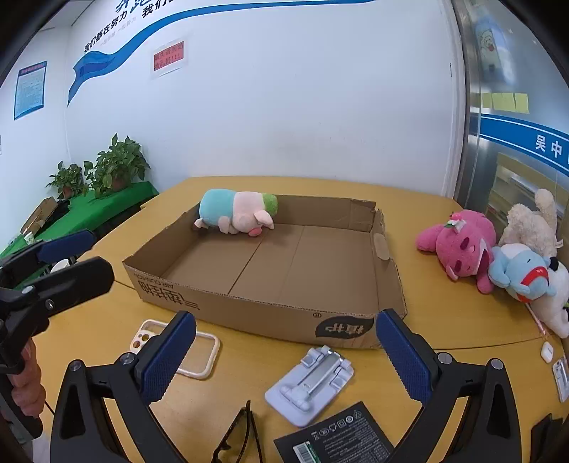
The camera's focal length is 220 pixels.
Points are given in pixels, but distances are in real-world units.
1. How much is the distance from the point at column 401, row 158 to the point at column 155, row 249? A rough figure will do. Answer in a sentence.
The Euclidean distance from the point at column 401, row 158 to the point at column 155, row 249 measures 0.94 m.
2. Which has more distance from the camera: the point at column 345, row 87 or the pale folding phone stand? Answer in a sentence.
For the pale folding phone stand versus the point at column 345, row 87, the deeper object is the point at column 345, row 87.
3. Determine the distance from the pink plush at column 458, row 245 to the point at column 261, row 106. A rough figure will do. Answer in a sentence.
The pink plush at column 458, row 245 and the point at column 261, row 106 are 0.90 m apart.
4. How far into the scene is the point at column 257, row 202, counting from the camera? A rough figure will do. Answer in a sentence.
The point at column 257, row 202 is at a depth of 0.48 m.
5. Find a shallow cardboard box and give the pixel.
column 256, row 317
